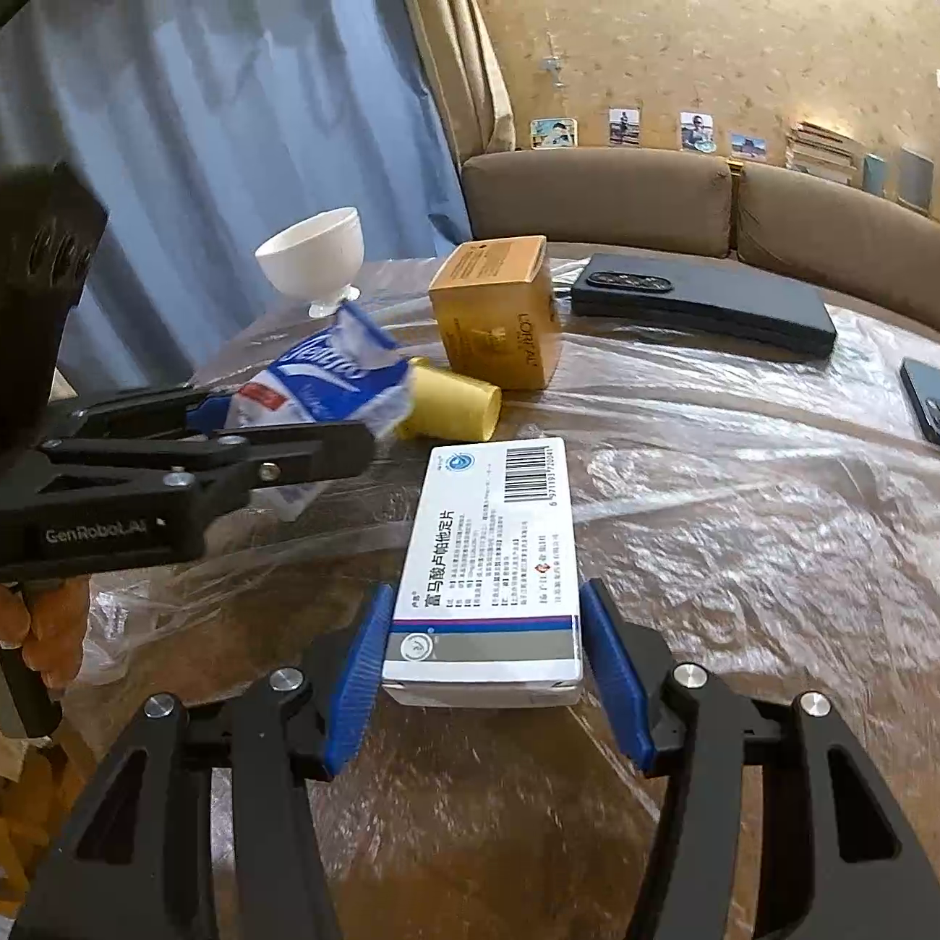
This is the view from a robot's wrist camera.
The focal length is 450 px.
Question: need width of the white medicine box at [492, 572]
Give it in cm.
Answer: Probably around 4.9 cm.

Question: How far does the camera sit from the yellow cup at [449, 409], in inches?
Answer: Maybe 7.1 in.

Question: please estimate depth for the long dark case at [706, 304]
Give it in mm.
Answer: Roughly 209 mm from the viewpoint.

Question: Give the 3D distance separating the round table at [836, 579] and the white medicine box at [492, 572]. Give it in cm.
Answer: 12.2 cm or so.

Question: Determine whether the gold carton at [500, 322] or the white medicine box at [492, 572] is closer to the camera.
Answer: It's the white medicine box.

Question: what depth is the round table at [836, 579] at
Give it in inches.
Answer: Looks like 4.8 in.

